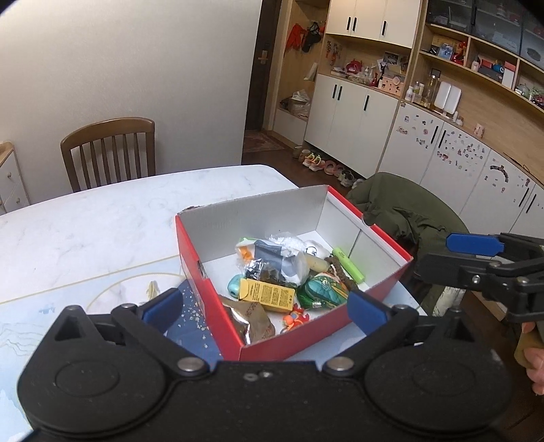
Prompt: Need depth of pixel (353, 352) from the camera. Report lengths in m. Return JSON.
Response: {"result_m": 0.07}

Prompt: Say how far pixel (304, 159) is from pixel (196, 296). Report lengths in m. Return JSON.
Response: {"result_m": 2.36}

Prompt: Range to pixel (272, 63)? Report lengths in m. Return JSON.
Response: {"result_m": 2.59}

